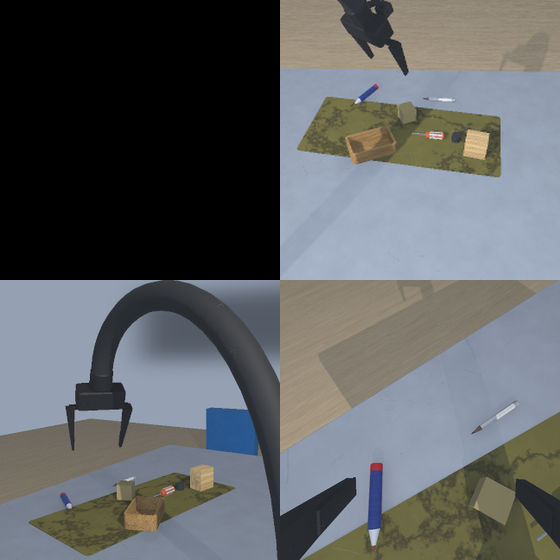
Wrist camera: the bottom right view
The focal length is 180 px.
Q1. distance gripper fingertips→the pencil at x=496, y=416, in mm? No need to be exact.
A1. Distance from the claw tips to the pencil at x=496, y=416 is estimated at 185 millimetres.

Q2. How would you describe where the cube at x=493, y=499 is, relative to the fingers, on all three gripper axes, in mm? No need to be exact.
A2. The displacement from the fingertips to the cube at x=493, y=499 in the end-effector frame is 65 millimetres to the right, 52 millimetres down and 78 millimetres forward.

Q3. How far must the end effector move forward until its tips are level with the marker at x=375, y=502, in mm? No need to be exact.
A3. The forward distance from the fingertips along the tool axis to the marker at x=375, y=502 is 96 millimetres.

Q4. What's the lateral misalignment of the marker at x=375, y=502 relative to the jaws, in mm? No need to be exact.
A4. Compared with the fingertips, the marker at x=375, y=502 sits off to the side by 76 millimetres to the left.

